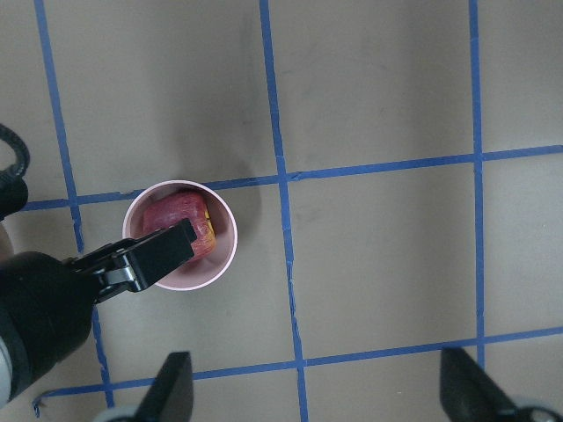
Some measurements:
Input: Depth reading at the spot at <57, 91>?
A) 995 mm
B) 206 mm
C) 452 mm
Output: C
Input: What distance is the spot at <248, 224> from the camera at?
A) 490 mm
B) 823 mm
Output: A
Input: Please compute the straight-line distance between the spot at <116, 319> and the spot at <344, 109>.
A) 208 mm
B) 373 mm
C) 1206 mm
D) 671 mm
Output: B
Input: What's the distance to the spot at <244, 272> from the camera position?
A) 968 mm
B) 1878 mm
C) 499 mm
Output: C
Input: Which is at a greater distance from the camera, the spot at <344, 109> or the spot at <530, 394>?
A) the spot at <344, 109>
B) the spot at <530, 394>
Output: B
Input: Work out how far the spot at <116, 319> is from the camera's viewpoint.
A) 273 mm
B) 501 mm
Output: B
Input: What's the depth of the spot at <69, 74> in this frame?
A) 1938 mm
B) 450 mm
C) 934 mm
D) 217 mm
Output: B
